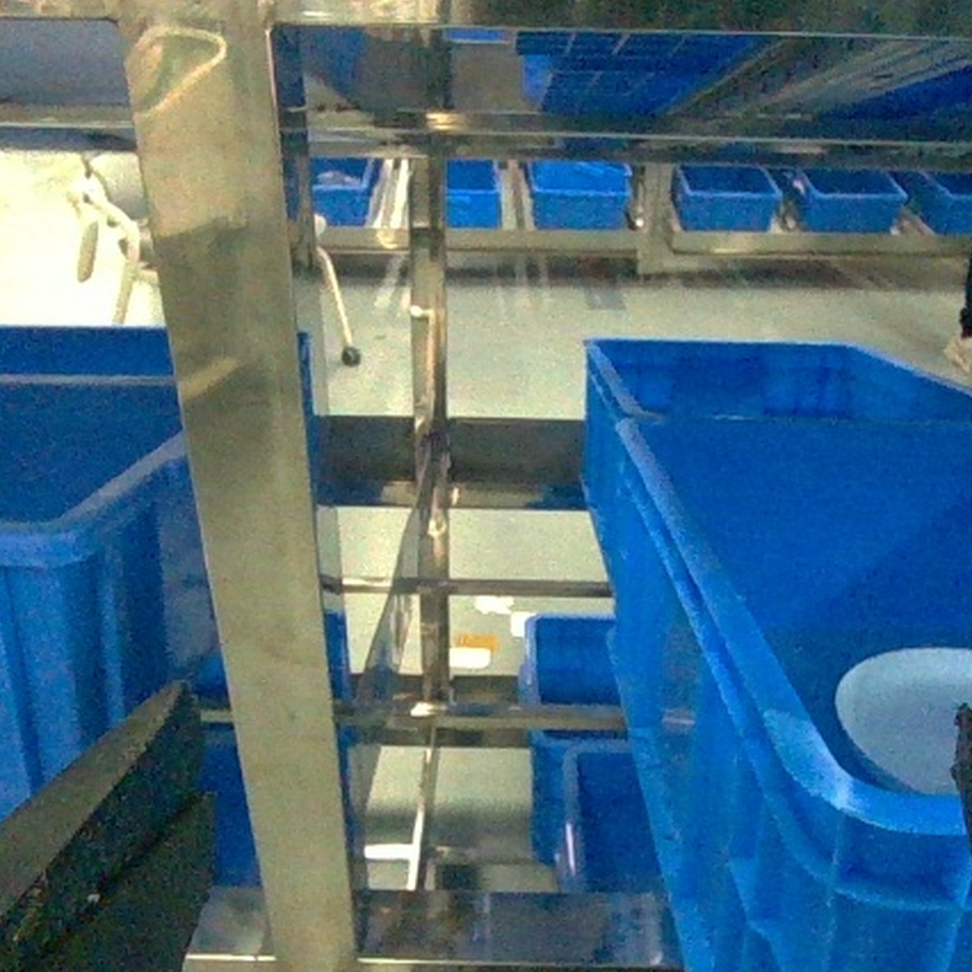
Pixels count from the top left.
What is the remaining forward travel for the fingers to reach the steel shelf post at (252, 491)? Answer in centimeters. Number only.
18.1
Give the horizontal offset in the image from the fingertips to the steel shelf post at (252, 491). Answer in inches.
left: 3.5
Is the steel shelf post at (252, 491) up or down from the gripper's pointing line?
down
